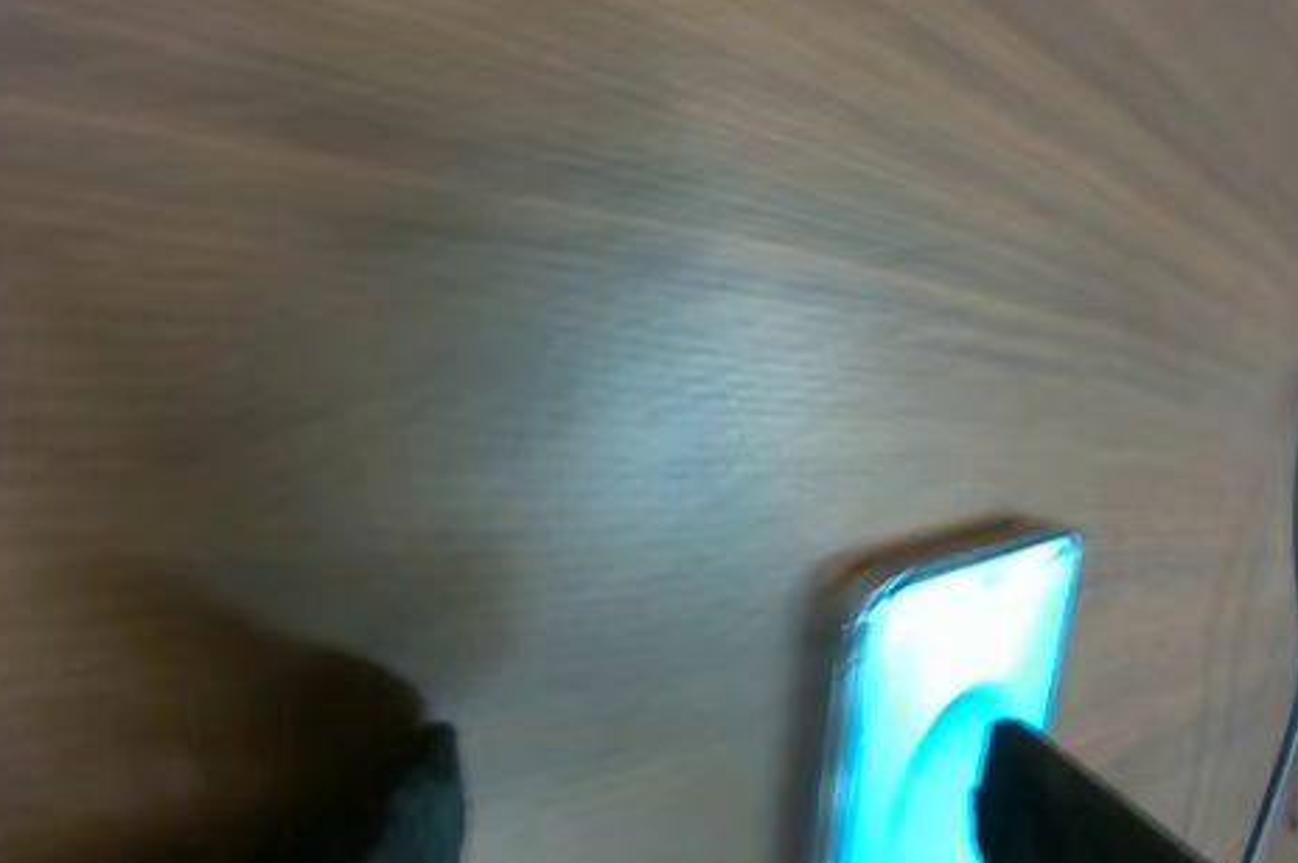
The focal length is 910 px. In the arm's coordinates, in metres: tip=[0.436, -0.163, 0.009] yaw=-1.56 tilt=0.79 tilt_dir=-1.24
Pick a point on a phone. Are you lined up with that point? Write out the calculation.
Phone: pixel (954, 626)
Spot straight below the gripper: (588, 688)
Offset right in the picture ≈ 0.070 m
Offset up in the picture ≈ -0.010 m (measured parallel to the ground, though from here the point appears above the landing spot)
Picture right, in the arm's axes = (cos(yaw), sin(yaw)) = (cos(-1.56), sin(-1.56)) = (0.011, -1.000)
Picture up, in the arm's axes = (-sin(yaw), cos(yaw)) = (1.000, 0.011)
Move = offset right × picture right + offset up × picture up = 0.070 × (0.011, -1.000) + (-0.010) × (1.000, 0.011) = (-0.009, -0.070) m
Target = tip + move = (0.436, -0.163) + (-0.009, -0.070) = (0.427, -0.233) m
Distance to move = √((-0.009)² + (-0.070)²) = 0.071 m
Lined up (within 0.02 m)? 0.071 ≥ 0.02, so no
